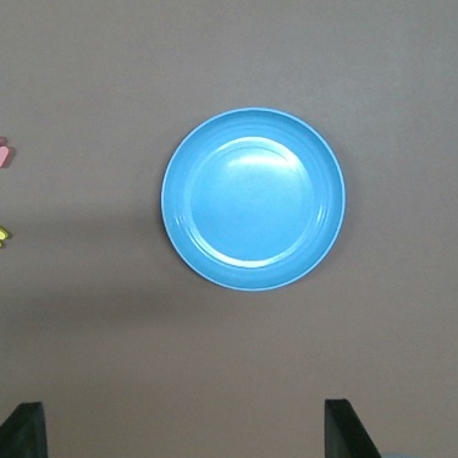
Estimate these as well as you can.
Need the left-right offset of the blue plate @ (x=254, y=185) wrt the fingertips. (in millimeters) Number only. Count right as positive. 55
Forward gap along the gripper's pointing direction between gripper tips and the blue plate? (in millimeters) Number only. 369
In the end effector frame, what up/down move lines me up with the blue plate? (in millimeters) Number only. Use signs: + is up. 73
